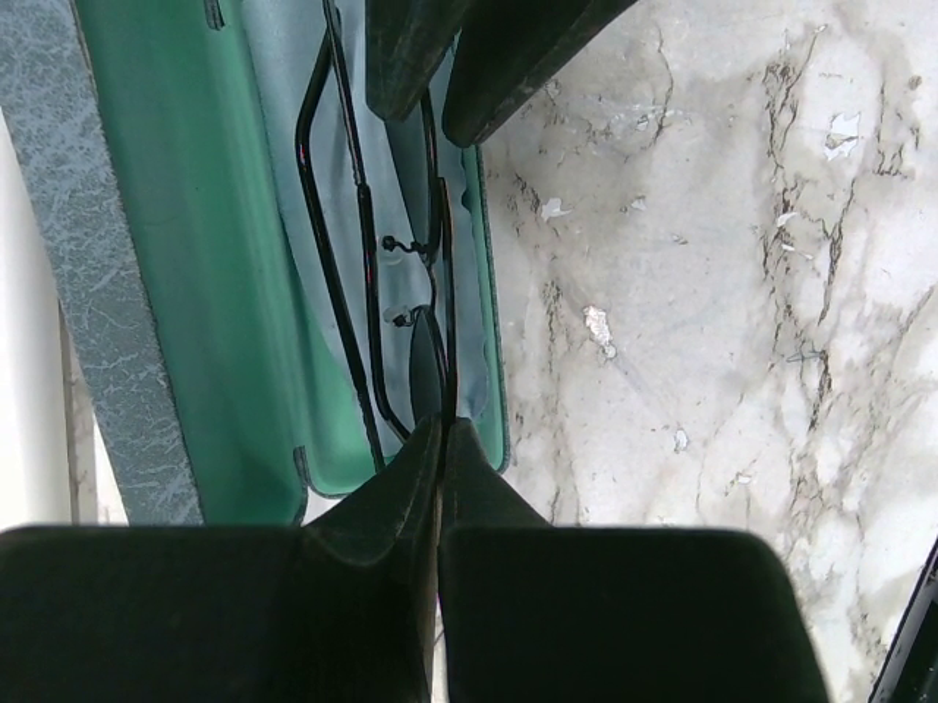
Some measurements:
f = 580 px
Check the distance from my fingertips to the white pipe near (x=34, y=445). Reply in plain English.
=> Straight-line range from the fingertips to the white pipe near (x=34, y=445): 5.1 inches.
